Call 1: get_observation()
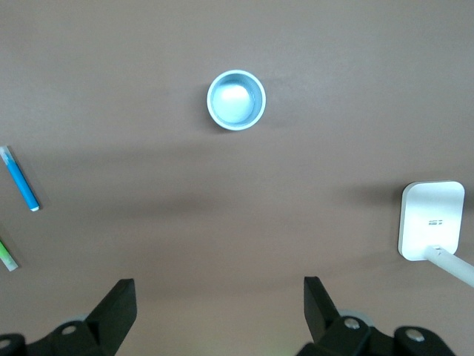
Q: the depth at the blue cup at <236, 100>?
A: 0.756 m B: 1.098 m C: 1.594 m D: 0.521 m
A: D
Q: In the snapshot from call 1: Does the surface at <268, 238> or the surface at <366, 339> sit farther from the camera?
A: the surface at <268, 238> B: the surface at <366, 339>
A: A
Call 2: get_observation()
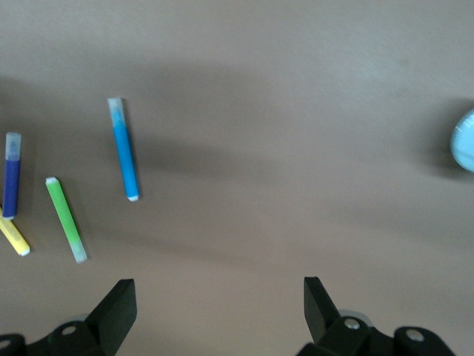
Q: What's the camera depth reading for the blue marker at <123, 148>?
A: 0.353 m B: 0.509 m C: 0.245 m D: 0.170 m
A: A
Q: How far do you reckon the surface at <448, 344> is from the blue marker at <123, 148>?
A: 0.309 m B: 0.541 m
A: B
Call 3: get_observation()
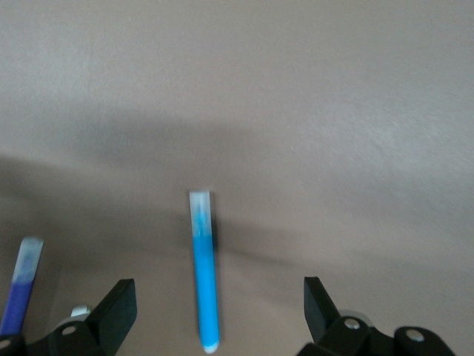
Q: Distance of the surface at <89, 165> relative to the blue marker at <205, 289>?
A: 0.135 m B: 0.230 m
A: A
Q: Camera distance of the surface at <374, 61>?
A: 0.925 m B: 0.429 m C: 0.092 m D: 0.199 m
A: D
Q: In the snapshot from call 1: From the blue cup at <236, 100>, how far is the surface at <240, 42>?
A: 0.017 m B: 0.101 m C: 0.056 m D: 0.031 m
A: B
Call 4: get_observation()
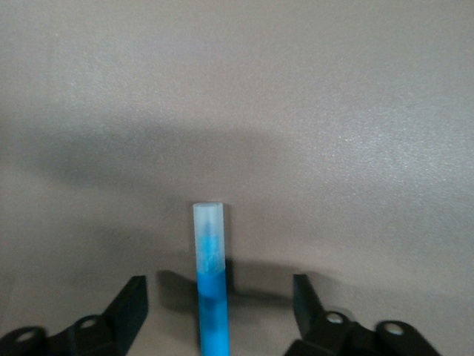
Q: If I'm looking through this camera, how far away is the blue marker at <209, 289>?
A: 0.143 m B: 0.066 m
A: A
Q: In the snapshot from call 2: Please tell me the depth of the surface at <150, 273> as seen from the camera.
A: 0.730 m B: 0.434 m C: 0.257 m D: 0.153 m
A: B
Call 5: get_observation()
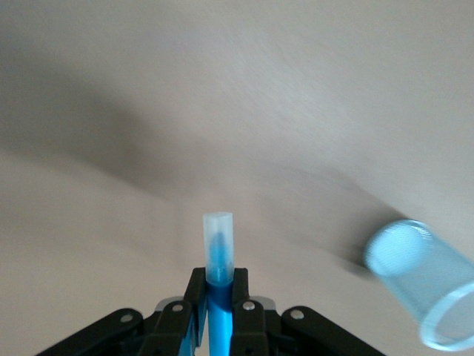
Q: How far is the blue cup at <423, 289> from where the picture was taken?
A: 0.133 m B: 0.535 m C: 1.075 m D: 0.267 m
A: D
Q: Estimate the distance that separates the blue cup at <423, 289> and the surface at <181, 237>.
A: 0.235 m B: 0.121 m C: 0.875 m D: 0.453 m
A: A
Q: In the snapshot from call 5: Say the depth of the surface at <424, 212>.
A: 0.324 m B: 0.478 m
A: A
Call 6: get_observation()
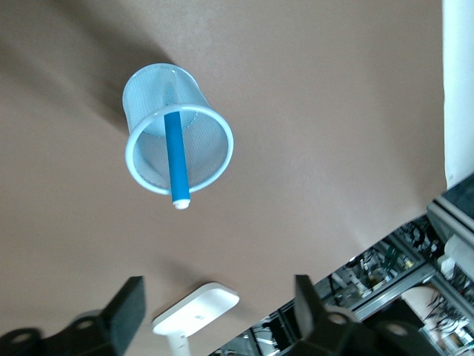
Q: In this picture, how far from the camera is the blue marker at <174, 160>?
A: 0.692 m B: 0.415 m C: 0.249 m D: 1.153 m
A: C
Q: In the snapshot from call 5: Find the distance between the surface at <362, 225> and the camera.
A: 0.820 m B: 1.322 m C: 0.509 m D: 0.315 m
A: D
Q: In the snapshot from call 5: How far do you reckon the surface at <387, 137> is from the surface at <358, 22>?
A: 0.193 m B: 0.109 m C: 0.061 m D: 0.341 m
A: B
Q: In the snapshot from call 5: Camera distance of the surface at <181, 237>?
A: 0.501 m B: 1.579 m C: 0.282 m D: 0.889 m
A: C
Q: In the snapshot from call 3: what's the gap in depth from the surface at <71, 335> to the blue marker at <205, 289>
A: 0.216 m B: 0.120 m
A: B
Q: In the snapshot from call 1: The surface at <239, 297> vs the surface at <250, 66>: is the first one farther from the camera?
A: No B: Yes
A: B
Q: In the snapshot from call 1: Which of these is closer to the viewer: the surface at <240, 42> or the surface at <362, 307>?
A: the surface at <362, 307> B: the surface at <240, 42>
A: B
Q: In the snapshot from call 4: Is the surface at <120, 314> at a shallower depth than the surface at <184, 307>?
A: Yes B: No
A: A
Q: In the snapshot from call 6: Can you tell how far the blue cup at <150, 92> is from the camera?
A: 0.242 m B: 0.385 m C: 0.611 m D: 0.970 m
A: A
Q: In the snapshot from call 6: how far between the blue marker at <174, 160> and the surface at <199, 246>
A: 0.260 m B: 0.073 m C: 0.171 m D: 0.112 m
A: A
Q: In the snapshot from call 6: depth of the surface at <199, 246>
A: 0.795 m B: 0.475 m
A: B
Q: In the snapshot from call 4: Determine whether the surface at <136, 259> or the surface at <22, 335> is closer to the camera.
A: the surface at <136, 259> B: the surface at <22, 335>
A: B
